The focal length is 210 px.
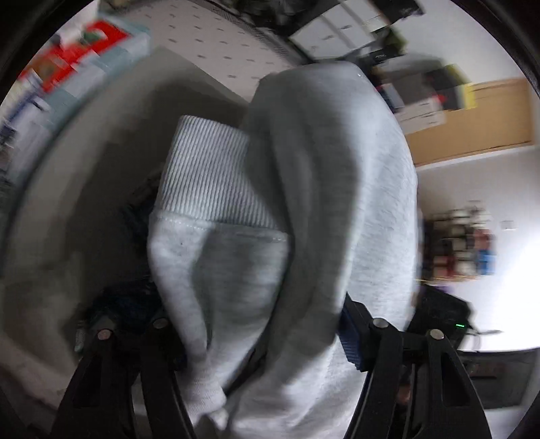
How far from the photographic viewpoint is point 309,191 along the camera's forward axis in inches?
4.17

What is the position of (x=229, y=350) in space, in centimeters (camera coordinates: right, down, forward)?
(-2.1, 6.4, 9.5)

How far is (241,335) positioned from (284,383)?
1.69 inches

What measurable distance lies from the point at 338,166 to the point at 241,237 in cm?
6.2

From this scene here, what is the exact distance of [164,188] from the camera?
87 millimetres

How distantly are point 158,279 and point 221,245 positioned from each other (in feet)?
0.113

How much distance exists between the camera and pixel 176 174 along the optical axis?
8.9 cm

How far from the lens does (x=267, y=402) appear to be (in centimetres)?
10.1

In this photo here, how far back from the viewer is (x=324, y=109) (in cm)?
10.7

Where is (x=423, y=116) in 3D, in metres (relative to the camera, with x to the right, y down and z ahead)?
(1.114, -0.819, 1.050)

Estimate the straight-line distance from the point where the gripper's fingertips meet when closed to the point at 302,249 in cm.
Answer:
4.0

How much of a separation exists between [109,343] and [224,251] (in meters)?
0.071

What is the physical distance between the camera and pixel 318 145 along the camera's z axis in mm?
107

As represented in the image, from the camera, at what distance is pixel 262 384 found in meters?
0.103

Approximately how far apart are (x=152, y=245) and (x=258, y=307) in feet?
0.197

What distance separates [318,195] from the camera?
0.105 metres

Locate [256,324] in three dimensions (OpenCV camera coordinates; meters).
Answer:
(-0.007, 0.050, 0.102)

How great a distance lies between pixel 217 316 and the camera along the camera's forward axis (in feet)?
0.316
